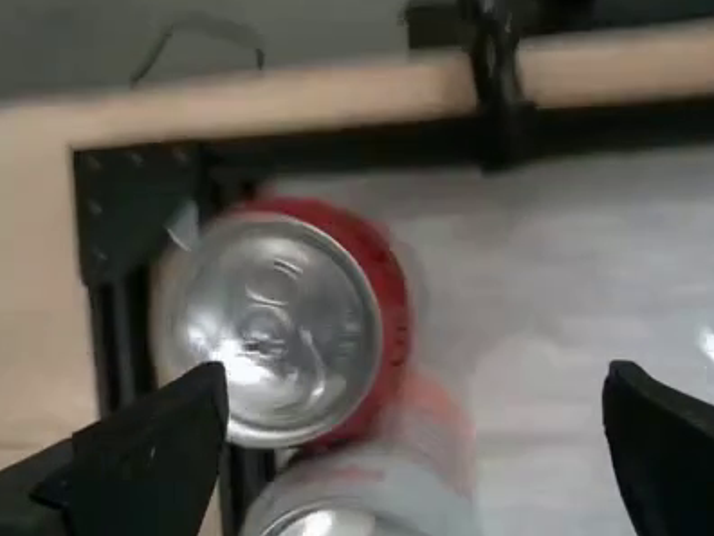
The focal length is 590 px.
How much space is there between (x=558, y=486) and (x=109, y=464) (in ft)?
0.744

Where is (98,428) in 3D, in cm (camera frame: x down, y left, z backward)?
(2.2, 3.5, -7.8)

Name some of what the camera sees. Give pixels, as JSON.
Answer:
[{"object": "red can", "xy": [298, 331]}]

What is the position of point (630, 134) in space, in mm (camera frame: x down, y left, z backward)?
(-51, -105, -225)

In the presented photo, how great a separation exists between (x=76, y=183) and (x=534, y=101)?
0.194 m

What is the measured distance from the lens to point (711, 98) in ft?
0.726

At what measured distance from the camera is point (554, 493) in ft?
0.815

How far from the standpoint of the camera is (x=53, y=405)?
0.949 feet

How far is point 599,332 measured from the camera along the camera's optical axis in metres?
0.242

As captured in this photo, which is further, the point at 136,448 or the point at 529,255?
the point at 529,255

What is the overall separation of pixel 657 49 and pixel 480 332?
13.1 centimetres

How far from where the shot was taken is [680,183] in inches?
9.16

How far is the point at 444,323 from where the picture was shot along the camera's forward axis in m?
0.254

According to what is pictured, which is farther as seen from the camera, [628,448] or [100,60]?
[100,60]

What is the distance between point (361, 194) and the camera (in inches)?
10.15

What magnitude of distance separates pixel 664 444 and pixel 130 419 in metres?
0.077

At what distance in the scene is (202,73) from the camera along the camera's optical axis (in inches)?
44.51

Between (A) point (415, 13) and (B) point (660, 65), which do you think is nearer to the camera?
(B) point (660, 65)
